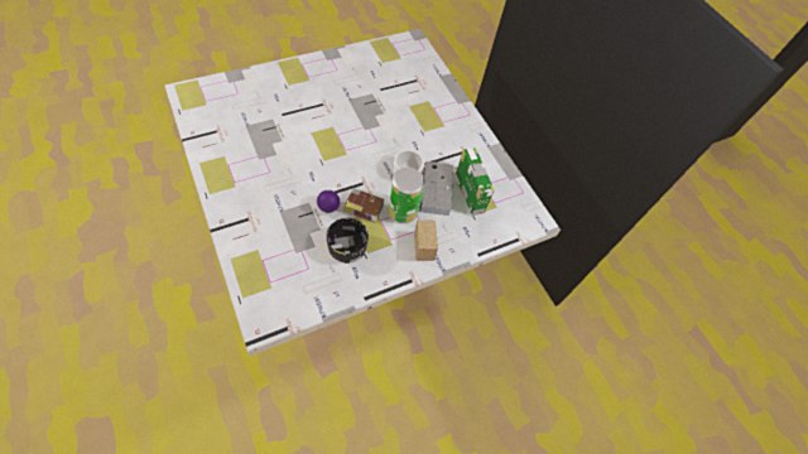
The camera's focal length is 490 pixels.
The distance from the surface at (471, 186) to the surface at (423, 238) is 17.3 centimetres.
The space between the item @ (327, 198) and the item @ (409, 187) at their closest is 10.6 centimetres.
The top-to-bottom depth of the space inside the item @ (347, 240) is 4.3 centimetres.
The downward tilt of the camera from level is 58 deg.
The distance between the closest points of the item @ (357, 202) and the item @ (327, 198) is 1.0 centimetres.
